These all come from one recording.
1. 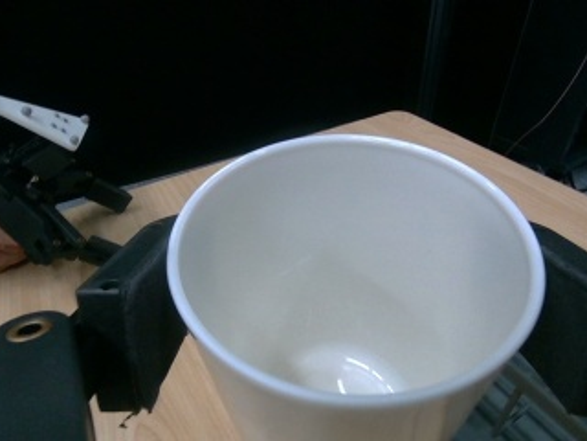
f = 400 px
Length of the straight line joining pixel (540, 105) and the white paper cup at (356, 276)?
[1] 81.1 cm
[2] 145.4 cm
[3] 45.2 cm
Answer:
2
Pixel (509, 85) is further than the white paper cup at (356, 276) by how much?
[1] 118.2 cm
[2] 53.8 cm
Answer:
1
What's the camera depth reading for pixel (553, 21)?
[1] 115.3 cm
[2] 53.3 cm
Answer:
1
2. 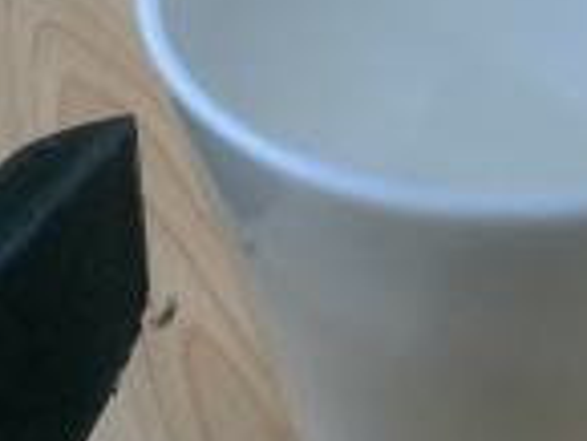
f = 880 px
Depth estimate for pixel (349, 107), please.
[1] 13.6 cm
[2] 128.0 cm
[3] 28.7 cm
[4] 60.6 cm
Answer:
1
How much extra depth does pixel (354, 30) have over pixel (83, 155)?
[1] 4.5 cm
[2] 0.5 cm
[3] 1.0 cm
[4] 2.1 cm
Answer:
1
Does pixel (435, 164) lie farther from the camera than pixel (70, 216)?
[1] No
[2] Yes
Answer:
2
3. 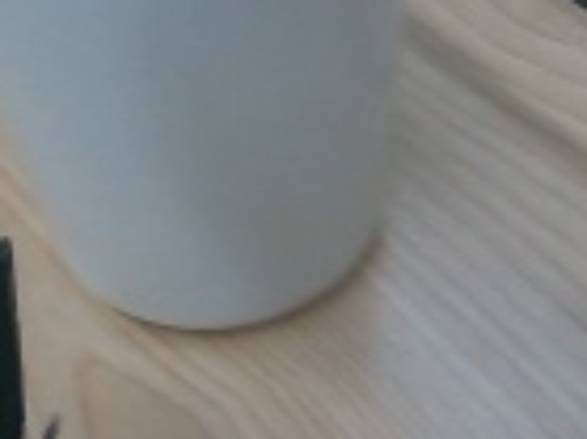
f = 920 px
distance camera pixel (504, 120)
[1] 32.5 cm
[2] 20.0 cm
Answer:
2
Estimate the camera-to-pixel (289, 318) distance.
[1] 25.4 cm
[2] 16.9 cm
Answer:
2
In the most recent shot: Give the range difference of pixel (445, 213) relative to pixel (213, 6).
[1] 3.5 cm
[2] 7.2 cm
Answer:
2
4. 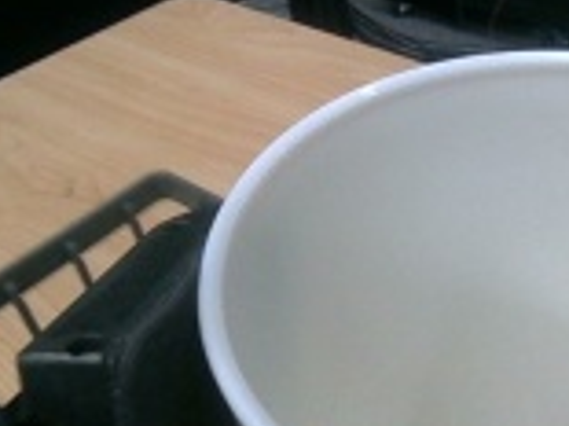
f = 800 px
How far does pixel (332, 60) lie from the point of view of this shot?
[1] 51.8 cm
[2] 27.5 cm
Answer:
1
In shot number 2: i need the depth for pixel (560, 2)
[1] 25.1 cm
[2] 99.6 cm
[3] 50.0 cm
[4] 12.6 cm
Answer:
4
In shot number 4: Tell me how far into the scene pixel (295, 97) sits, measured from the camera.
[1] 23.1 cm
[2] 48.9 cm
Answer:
2
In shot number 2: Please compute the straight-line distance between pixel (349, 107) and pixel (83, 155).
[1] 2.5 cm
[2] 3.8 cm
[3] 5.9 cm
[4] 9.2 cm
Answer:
3
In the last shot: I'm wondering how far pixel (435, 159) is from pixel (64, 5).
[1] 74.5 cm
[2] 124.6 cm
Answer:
2
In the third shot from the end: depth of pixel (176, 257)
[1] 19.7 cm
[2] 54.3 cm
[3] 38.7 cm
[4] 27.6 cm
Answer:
1
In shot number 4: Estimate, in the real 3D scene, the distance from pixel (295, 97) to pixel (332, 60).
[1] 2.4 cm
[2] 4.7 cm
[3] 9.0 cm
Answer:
2
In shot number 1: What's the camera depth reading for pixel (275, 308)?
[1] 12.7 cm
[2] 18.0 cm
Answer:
1
